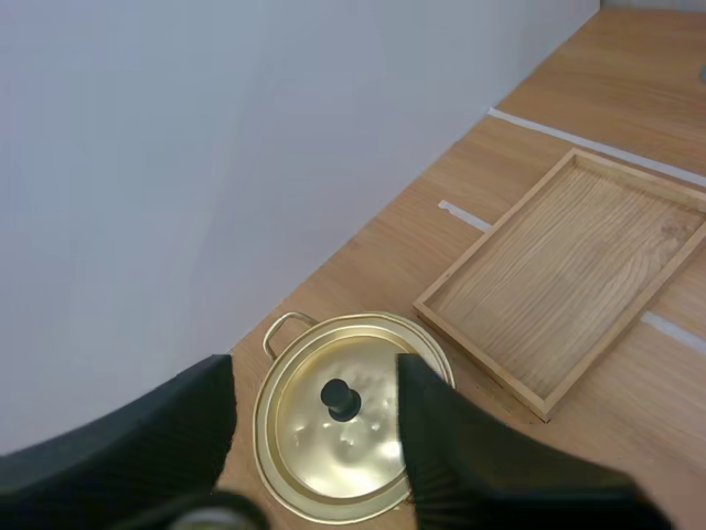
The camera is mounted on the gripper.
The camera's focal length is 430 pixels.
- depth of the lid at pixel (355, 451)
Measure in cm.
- 32 cm.
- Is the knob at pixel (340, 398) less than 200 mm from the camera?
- No.
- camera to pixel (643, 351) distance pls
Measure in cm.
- 36 cm.
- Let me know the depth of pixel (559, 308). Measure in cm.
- 40 cm.
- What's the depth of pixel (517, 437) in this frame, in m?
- 0.07 m.
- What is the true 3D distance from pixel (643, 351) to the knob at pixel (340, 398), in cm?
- 26 cm.
